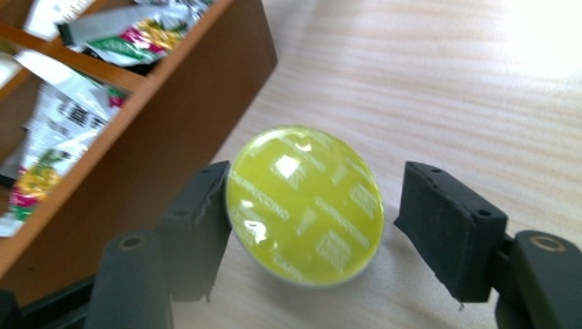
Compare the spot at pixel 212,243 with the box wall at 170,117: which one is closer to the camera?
the spot at pixel 212,243
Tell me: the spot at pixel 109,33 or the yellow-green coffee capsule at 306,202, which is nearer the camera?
the yellow-green coffee capsule at 306,202
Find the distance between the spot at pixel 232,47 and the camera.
13.0cm
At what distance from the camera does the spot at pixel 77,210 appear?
9.4cm
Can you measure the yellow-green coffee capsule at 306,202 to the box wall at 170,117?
6.8cm
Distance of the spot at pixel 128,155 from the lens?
10.4cm
